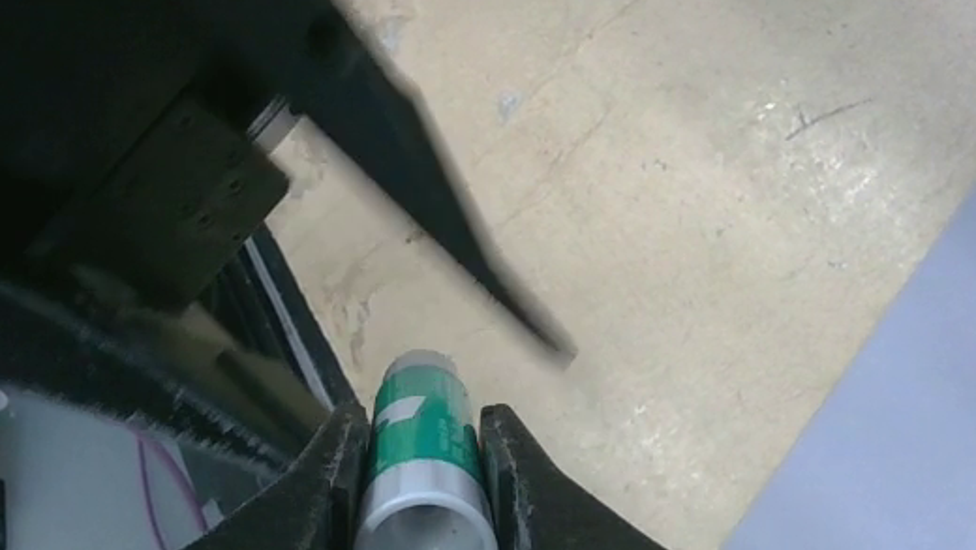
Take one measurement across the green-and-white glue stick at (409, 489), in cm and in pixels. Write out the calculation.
Real span ≈ 1.6 cm
Edges: (365, 489), (483, 489)
Apparent span = 483 - 365 = 118 px
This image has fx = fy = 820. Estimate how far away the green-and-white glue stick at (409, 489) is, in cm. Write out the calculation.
Distance from the camera = focal length * real span / apparent span = 820 * 1.6 / 118 = 11.1 cm
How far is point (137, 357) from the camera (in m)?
0.146
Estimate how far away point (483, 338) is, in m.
0.422
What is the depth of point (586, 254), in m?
0.385
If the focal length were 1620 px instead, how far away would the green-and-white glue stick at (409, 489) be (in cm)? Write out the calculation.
Distance from the camera = focal length * real span / apparent span = 1620 * 1.6 / 118 = 22.0 cm
